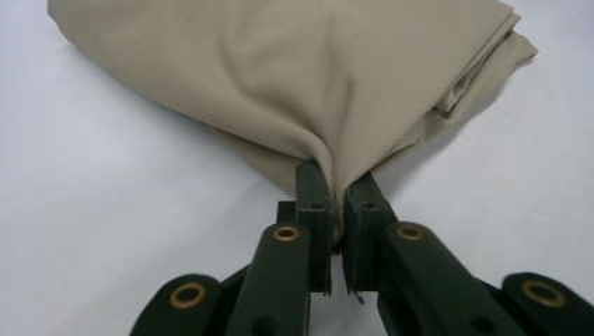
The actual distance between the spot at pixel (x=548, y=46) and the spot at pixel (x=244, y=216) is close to 0.179 m.
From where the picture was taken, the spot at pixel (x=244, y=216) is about 0.113 m away.
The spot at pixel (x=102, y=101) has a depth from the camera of 0.143 m.
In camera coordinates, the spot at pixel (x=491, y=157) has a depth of 0.125 m.
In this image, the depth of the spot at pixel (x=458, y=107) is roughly 0.123 m.
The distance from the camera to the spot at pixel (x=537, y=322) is 0.050 m.
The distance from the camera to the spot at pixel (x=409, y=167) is 0.119 m.
